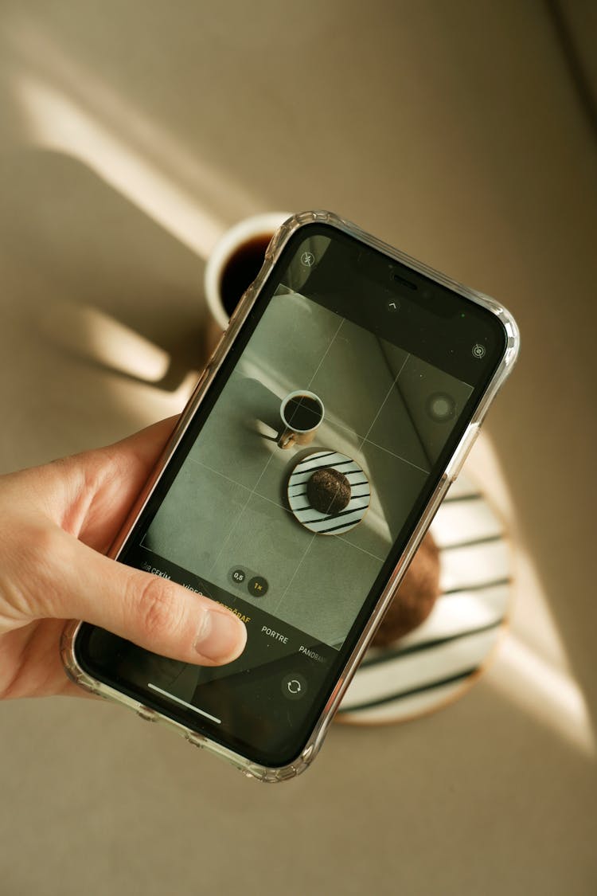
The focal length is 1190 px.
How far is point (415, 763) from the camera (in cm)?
43.3
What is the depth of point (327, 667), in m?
0.324
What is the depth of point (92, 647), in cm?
32.1
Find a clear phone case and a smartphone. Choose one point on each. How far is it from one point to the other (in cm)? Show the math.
Clear phone case: pixel (410, 547), depth ≈ 32.7 cm
Smartphone: pixel (303, 485), depth ≈ 32.5 cm
Gap across the image ≈ 3.4 cm
Depth gap = 32.7 - 32.5 = 0.2 cm
Distance = sqrt(gap across the image^2 + depth gap^2) = sqrt(3.4^2 + 0.2^2) = 3.4 cm
